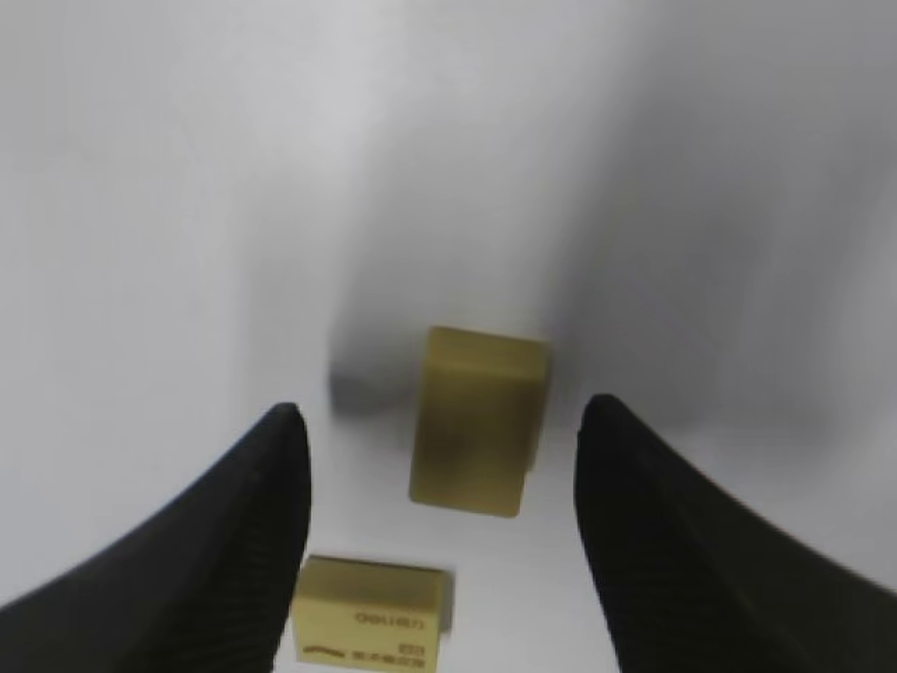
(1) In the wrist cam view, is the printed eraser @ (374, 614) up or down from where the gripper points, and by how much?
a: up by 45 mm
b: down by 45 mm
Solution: b
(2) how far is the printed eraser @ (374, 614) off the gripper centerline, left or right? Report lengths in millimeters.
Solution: left by 15 mm
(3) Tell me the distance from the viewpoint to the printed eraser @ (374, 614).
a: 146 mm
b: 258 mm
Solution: a
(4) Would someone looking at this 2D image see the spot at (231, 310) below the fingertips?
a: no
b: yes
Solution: a
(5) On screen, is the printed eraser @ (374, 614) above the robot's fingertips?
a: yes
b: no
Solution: b
